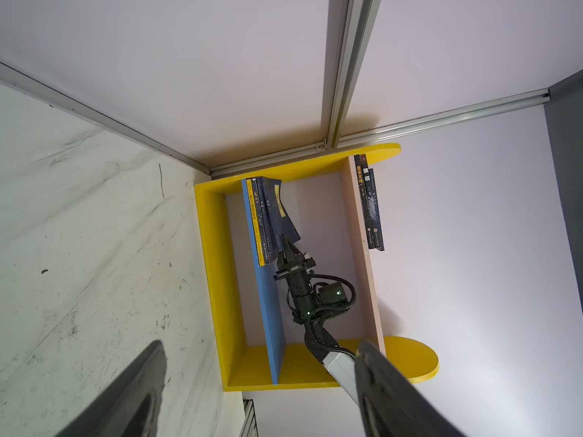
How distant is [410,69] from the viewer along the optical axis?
455 mm

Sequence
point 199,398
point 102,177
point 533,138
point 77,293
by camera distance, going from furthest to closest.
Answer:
point 533,138 → point 199,398 → point 102,177 → point 77,293

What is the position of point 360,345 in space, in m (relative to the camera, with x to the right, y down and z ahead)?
(0.025, 0.045, 0.098)

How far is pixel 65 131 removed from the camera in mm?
285

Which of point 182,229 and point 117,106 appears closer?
point 117,106

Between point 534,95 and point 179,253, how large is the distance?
3.205 feet

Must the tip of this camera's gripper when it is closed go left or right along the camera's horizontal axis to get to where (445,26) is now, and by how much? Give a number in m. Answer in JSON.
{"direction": "right", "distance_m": 0.220}

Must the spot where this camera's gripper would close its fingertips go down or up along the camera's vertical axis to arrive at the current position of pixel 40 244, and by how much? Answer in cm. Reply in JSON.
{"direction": "up", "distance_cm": 2.3}

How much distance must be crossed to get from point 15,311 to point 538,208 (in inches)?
42.21

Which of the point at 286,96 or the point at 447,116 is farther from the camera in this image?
the point at 447,116

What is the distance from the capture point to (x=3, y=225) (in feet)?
0.681

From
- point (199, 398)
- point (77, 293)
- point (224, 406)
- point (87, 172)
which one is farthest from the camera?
point (224, 406)

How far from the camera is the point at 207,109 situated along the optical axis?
17.29 inches

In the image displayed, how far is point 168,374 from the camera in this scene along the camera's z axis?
1.390ft

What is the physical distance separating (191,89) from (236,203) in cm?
48.3

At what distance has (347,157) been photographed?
1.975 feet

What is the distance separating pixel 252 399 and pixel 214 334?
1.190 feet

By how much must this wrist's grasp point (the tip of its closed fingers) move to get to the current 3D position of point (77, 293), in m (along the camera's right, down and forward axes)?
(-0.252, 0.037, 0.181)

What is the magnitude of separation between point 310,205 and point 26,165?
26.15 inches

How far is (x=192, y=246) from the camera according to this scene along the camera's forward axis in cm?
57.4

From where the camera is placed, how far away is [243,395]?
76.6cm

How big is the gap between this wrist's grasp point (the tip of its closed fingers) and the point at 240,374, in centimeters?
70.3

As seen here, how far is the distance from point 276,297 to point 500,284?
0.623m

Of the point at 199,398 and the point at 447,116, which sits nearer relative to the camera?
the point at 199,398

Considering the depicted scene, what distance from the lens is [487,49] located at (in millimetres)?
452

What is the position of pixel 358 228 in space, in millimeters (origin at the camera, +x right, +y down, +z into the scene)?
(156, 23, 614)

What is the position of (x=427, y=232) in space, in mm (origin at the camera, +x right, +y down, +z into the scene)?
(391, 39, 772)
